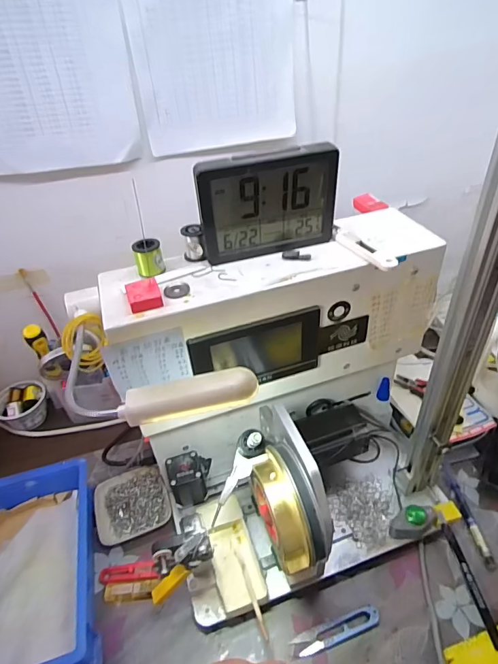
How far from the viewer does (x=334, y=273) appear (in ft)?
1.348

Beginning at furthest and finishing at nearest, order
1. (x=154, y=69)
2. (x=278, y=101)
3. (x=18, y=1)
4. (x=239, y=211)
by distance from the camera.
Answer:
(x=278, y=101) > (x=154, y=69) > (x=18, y=1) > (x=239, y=211)

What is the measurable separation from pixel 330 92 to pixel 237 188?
332 millimetres

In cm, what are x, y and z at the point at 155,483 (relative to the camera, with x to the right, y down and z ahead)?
(-13.7, 22.2, 61.6)

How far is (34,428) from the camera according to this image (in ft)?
2.436

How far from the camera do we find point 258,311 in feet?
1.327

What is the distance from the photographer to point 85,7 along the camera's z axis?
1.560 feet

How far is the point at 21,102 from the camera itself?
50.3 cm

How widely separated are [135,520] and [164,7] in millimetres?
653

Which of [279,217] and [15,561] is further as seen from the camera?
[15,561]

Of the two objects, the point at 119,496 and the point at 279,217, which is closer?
the point at 279,217

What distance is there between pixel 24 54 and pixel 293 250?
0.386m

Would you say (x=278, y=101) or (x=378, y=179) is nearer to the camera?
(x=278, y=101)

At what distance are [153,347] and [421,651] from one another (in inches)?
17.06

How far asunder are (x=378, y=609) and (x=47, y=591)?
0.400 m

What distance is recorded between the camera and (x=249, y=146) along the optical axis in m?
0.621

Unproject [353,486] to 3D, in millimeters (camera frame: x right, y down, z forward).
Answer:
(144, 212, 580)

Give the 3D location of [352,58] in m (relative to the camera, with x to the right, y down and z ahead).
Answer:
(0.146, -0.385, 0.594)

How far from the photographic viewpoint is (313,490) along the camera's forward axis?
15.58 inches

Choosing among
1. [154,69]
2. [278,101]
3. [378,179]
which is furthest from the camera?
[378,179]

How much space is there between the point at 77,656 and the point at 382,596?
0.340 metres

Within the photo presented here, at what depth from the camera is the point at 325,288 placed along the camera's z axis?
418mm

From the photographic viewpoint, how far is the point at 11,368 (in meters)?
0.747
